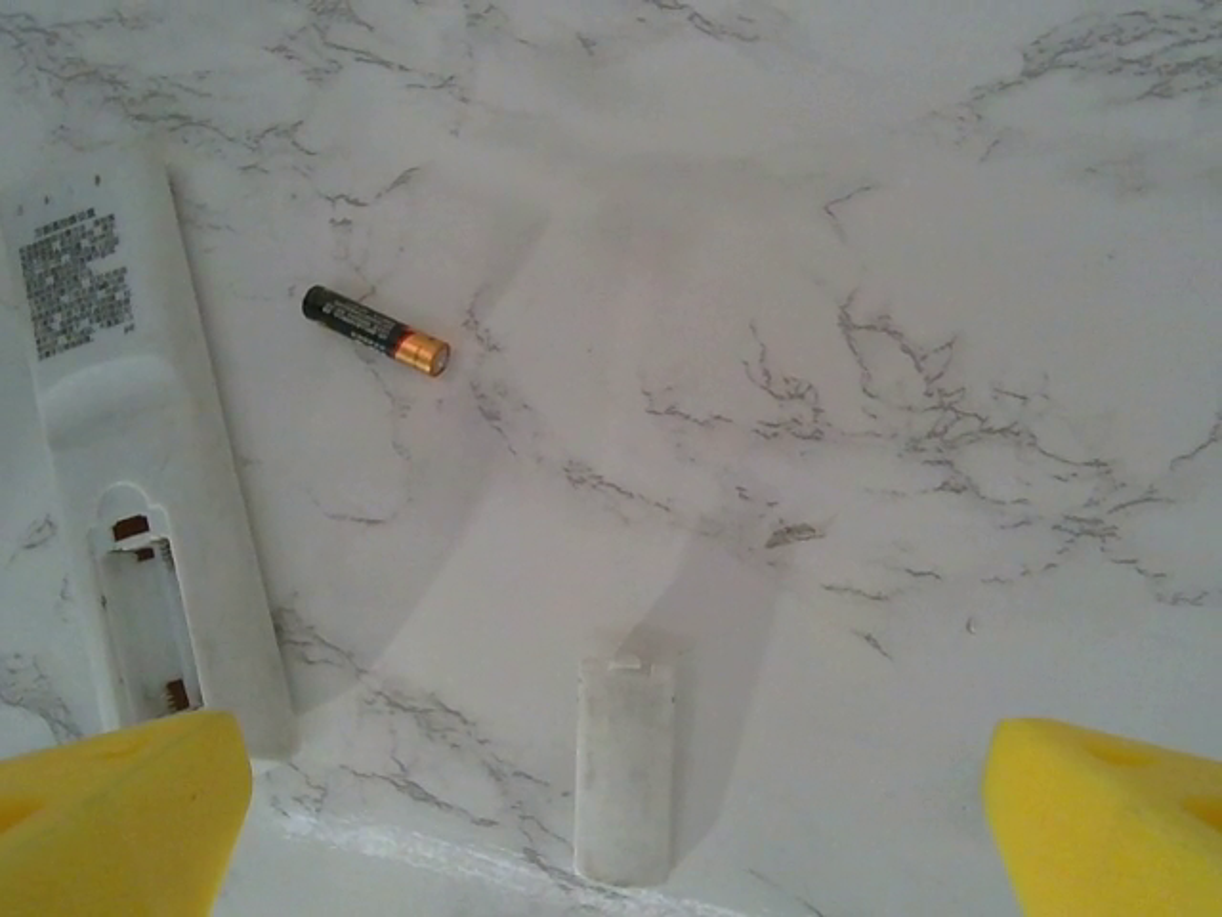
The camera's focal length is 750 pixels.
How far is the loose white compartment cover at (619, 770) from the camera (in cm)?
19.1
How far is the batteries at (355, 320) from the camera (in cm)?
20.9
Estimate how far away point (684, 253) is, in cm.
20.2
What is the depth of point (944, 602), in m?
0.189
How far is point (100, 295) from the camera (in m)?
0.207
